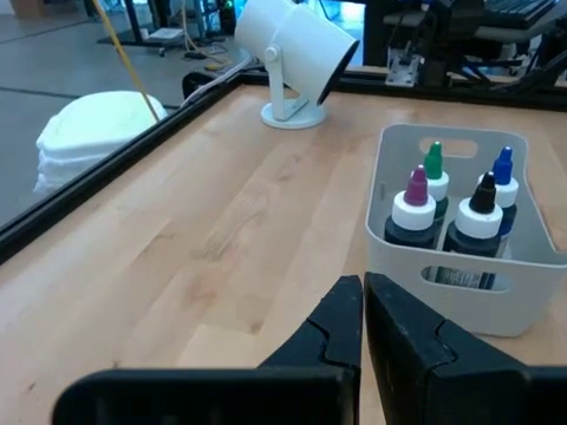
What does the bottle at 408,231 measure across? 0.027m
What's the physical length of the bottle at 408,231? 0.045m
